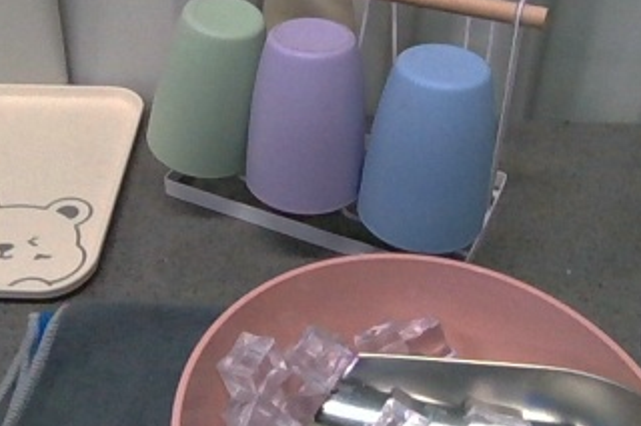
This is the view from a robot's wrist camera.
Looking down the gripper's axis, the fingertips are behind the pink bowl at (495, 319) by 0.21 m.
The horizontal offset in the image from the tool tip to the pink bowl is 0.12 m to the right.
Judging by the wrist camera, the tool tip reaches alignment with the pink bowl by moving down.
